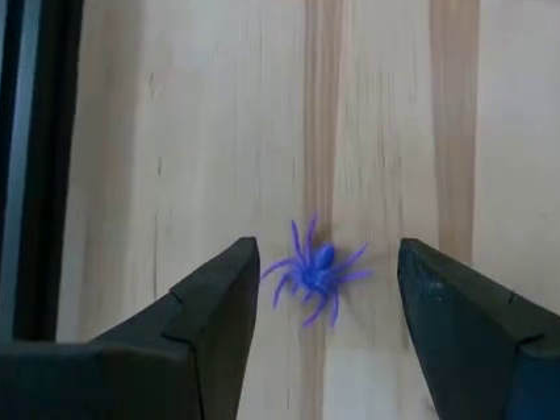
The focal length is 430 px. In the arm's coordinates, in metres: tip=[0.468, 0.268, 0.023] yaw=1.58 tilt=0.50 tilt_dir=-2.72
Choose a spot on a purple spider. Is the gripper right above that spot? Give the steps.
Purple spider: pixel (313, 273)
Spot straight below the gripper: (343, 255)
Error right in the image ≈ -0.010 m
Error up in the image ≈ -0.005 m
Image right, in the arm's axes = (cos(yaw), sin(yaw)) = (cos(1.58), sin(1.58)) = (-0.009, 1.000)
Image up, in the arm's axes = (-sin(yaw), cos(yaw)) = (-1.000, -0.009)
Move = error right × image right + error up × image up = -0.010 × (-0.009, 1.000) + (-0.005) × (-1.000, -0.009) = (0.005, -0.010) m
Goal = tip + move = (0.468, 0.268) + (0.005, -0.010) = (0.473, 0.258) m
Distance to move = √(0.005² + (-0.010)²) = 0.011 m
Lined up (within 0.02 m)? 0.011 < 0.02, so yes
